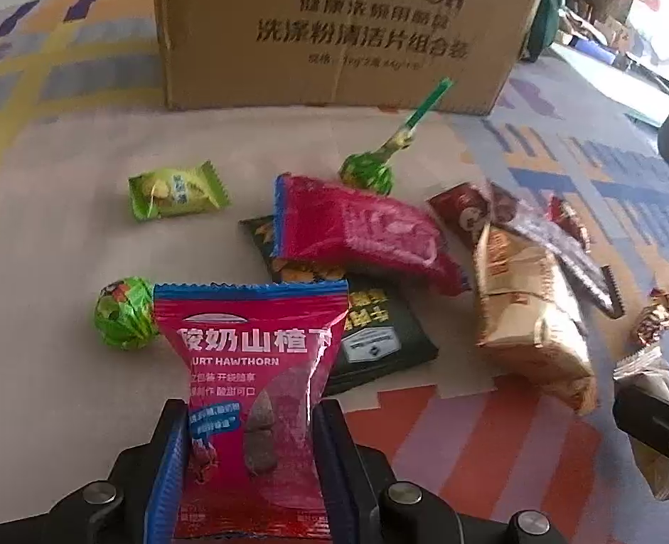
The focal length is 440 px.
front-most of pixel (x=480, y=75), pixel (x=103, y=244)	Pixel (x=103, y=244).
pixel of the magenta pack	(x=363, y=234)
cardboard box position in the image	(x=349, y=10)
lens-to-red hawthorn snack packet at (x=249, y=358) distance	10.5 cm.
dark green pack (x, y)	(x=377, y=337)
